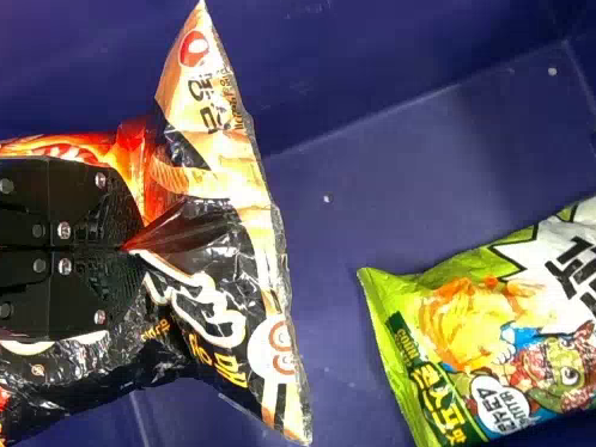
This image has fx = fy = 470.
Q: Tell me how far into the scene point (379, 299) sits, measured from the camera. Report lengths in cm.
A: The camera is 23.2 centimetres from point (379, 299).
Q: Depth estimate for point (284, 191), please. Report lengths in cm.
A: It's about 26.0 centimetres away.
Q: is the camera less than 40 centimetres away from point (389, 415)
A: yes
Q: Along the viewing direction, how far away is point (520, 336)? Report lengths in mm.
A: That's 204 millimetres.
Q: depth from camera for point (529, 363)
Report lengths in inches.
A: The camera is 8.0 inches from point (529, 363).
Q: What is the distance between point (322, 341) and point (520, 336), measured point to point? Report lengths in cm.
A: It's about 9.7 centimetres.
